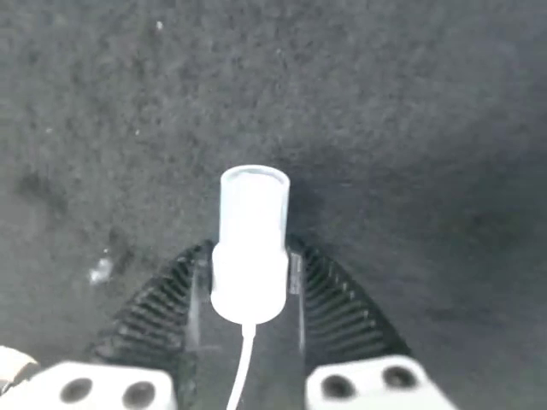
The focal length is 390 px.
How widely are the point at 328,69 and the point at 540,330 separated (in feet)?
0.392

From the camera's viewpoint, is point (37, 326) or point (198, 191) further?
point (37, 326)

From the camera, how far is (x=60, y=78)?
4.37 inches

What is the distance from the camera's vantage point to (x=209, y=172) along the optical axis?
12.1cm

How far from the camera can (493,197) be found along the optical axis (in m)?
0.114

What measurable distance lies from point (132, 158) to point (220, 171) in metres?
0.028

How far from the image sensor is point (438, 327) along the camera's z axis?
0.142m

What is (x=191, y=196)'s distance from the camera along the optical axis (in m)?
0.126

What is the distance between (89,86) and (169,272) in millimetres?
58

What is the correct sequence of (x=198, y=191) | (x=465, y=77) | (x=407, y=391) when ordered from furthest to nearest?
(x=198, y=191), (x=465, y=77), (x=407, y=391)

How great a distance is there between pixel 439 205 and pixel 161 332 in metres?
0.086

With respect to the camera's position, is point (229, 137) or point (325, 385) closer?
point (325, 385)

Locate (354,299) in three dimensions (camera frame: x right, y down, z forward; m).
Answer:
(0.022, 0.026, 0.101)

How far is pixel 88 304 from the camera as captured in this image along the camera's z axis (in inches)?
6.25

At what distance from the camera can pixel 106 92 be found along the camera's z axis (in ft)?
0.366

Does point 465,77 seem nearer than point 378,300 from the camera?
Yes

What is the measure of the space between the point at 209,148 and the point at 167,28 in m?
0.034

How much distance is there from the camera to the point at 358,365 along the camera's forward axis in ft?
0.259

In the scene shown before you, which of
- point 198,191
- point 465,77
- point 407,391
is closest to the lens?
point 407,391

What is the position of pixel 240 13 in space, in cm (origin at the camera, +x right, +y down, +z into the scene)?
(-0.7, -4.6, 9.7)

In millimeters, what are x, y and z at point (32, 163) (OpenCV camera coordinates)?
(-77, -11, 127)

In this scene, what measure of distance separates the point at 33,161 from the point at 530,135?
0.485 feet

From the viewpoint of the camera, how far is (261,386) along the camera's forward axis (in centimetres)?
17.3
